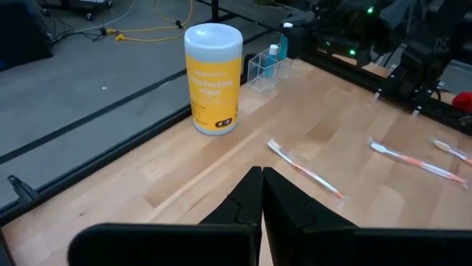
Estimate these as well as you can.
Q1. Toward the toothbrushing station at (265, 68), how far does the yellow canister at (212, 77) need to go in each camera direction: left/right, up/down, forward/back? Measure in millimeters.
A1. 124 mm to the right / 86 mm up / 249 mm forward.

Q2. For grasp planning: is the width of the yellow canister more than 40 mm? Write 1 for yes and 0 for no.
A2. 1

